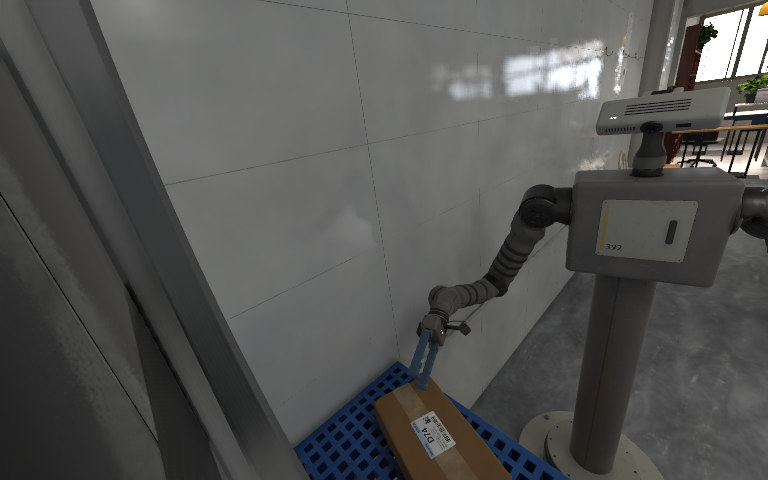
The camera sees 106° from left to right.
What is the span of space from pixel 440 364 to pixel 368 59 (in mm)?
1194

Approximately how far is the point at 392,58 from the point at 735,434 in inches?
85.15

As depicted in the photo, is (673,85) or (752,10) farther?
(752,10)

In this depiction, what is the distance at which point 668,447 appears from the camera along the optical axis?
4.350 feet

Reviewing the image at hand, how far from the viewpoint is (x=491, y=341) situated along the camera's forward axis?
1662 mm

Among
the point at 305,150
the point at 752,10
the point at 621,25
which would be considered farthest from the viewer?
the point at 752,10

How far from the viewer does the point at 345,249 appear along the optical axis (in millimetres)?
820

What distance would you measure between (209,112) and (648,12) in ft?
13.774

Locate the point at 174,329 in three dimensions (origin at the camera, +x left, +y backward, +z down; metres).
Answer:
(0.104, -0.146, 0.044)

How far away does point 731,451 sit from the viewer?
4.199 feet

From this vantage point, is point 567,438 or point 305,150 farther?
point 567,438

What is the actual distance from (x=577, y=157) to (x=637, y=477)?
1.869m

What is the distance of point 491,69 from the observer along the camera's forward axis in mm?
1158

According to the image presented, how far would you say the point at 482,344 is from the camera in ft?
5.195

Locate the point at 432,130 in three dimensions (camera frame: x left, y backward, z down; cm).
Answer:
(-16.2, -98.2, -36.6)

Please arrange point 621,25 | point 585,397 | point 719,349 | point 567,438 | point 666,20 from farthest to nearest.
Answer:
point 666,20, point 621,25, point 719,349, point 567,438, point 585,397

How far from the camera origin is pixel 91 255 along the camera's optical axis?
8.3 centimetres

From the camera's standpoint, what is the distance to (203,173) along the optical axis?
55.3 cm

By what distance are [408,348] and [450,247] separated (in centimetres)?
42.7

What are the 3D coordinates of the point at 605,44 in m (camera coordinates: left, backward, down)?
(-1.586, -2.106, -1.400)

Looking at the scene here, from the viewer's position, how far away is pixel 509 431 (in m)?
1.485

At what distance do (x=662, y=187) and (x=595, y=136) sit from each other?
2084 mm

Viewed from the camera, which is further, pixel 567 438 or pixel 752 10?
pixel 752 10
